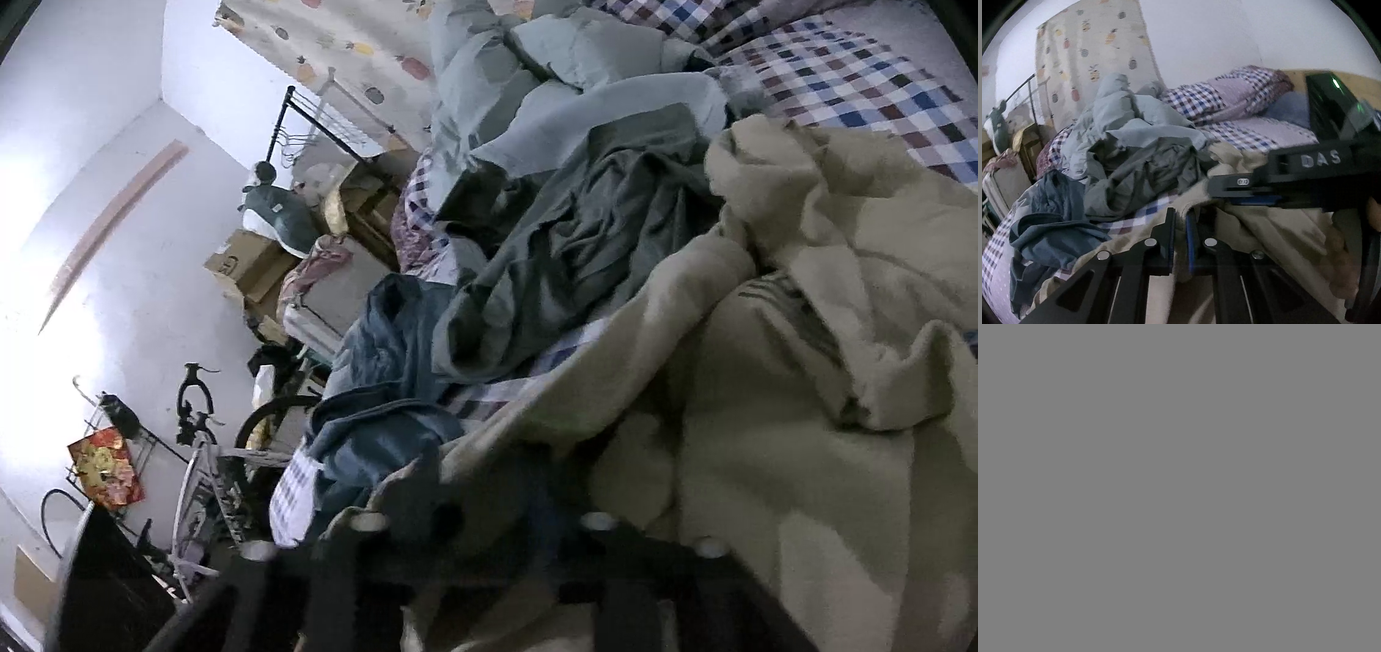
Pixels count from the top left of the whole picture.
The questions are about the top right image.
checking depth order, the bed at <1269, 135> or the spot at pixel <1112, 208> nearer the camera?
the spot at pixel <1112, 208>
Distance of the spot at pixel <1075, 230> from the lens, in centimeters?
20 cm
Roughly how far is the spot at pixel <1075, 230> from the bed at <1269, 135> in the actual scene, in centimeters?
70 cm
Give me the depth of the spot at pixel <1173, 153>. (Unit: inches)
14 in
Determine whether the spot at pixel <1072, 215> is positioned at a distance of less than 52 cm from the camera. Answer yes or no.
yes
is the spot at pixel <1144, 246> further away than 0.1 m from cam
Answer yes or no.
no
